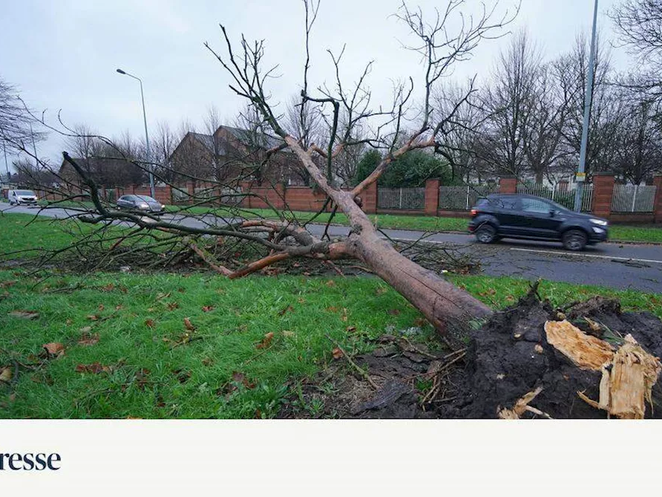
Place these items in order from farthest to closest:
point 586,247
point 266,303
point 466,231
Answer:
point 466,231
point 586,247
point 266,303

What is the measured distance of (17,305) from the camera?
145 inches

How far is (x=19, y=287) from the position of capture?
14.4ft

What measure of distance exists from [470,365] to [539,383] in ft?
1.43

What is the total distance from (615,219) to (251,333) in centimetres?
1854

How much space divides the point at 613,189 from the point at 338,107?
16.6 m

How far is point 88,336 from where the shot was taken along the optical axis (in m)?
2.96

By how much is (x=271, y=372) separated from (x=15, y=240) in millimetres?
10100

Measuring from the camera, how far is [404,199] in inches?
816

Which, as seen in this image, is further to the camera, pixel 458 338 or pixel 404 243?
pixel 404 243

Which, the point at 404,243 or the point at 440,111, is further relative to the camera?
the point at 440,111

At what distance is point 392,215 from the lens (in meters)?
20.4

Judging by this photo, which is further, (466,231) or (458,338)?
(466,231)

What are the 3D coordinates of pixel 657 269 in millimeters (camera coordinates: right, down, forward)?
(5972, 378, 5529)

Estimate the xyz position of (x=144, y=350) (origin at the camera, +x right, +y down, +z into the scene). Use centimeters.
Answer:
(-128, 72, 265)

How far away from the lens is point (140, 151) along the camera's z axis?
3670 cm

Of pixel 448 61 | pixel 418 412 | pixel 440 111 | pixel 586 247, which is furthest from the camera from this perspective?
pixel 440 111

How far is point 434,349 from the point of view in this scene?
7.96 ft

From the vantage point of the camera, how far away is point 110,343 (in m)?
2.76

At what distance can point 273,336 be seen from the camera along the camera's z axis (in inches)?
108

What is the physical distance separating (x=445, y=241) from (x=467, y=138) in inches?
283

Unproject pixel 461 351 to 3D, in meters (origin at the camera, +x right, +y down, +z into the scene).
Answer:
(0.79, 0.61, 1.96)

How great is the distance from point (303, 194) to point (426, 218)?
907 centimetres
